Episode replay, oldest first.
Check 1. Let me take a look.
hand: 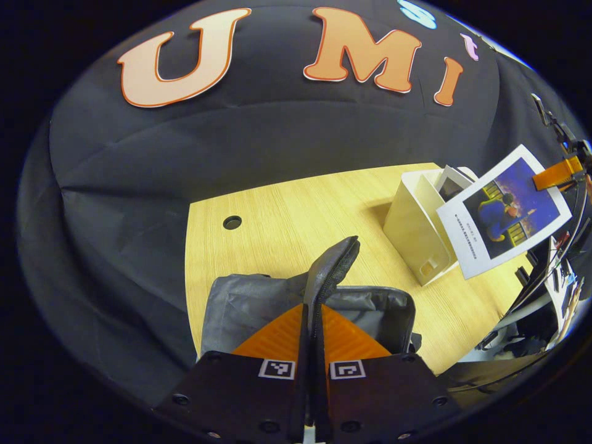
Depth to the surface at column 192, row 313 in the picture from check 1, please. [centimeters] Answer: 37.0 centimetres.
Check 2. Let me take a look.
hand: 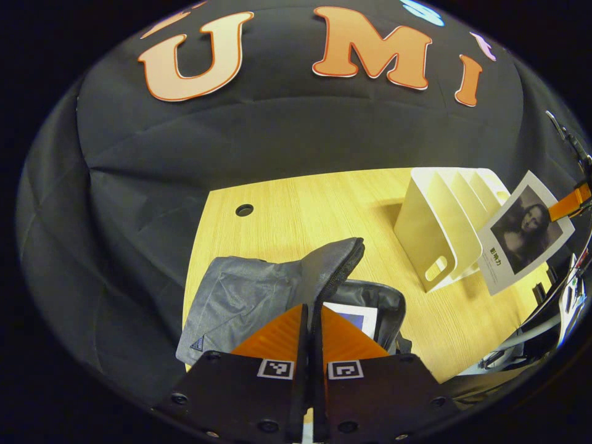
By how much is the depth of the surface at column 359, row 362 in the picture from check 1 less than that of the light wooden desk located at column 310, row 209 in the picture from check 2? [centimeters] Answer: 51.6 centimetres.
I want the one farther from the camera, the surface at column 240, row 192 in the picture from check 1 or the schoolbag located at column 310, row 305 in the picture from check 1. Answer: The surface at column 240, row 192 in the picture from check 1.
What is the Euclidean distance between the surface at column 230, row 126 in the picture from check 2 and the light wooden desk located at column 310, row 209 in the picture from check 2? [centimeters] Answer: 36.7 centimetres.
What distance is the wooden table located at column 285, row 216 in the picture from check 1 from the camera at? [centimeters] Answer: 58.0 centimetres.
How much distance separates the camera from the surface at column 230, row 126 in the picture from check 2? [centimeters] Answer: 47.9 centimetres.
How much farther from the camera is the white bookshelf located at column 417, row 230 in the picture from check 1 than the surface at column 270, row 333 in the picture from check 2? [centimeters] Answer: 29.4 centimetres.
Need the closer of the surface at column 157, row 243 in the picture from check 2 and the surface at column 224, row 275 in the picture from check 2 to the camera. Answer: The surface at column 224, row 275 in the picture from check 2.
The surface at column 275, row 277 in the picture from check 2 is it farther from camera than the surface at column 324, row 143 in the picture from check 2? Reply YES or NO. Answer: NO.
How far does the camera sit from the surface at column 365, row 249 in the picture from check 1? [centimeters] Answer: 49.6 centimetres.
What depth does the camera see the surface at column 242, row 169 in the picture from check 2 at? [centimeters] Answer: 62.2 centimetres.
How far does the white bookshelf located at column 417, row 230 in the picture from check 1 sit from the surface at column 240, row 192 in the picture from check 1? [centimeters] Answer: 55.7 centimetres.
